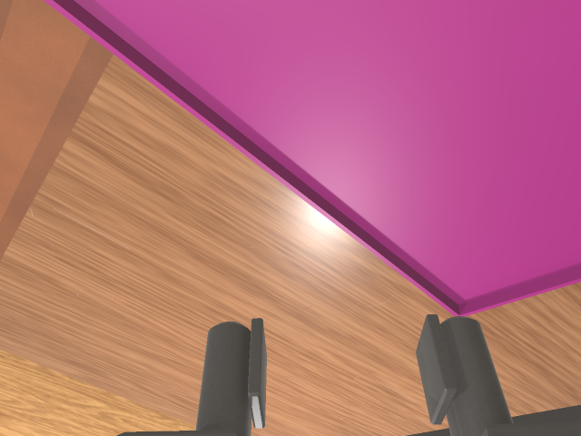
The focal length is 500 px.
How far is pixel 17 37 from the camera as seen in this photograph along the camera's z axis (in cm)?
20.8

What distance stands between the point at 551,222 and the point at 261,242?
0.15 m

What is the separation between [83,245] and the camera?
0.32 m

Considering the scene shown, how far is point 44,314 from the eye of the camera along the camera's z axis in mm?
413

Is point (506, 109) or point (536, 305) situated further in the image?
point (536, 305)

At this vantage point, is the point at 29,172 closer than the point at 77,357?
Yes

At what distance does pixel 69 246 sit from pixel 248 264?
12.1 cm

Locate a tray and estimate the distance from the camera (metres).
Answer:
(390, 122), 0.208 metres

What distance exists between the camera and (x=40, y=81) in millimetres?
224

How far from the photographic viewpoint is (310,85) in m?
0.20

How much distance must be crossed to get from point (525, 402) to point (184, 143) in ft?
1.14

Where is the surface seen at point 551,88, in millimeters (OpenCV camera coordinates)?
(98, -49, 186)

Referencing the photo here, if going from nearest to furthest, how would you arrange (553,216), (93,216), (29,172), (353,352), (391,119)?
(391,119) → (553,216) → (29,172) → (93,216) → (353,352)

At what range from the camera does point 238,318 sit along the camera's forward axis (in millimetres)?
367

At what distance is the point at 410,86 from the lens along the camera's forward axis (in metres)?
0.19

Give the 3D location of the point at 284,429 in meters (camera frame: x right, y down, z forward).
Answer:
(-0.007, 0.233, 0.547)

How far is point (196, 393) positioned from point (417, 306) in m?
0.28

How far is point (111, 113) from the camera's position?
0.23 m
